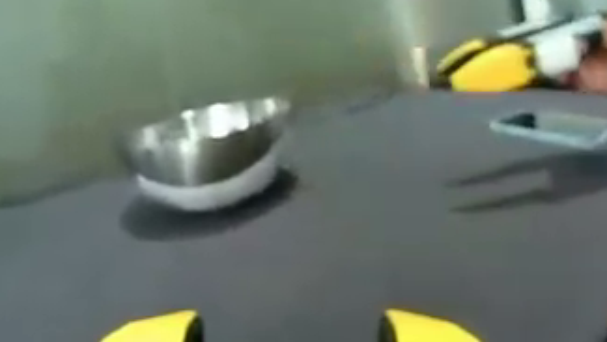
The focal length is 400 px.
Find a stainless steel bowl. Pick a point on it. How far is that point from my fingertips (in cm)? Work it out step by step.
Where the fingertips would meet: pixel (284, 278), depth ≈ 12.4 cm
Stainless steel bowl: pixel (208, 144), depth ≈ 32.9 cm
Ahead = object depth - fingertip depth = 32.9 - 12.4 = 20.5 cm
Right of the fingertips ≈ -6.8 cm
Down from the fingertips ≈ -3.4 cm
Distance = sqrt(ahead^2 + right^2 + down^2) = sqrt(20.5^2 + (-6.8)^2 + (-3.4)^2) = 21.9 cm
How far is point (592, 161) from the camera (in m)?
0.306
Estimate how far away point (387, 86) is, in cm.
98.9
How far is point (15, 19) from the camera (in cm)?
55.2
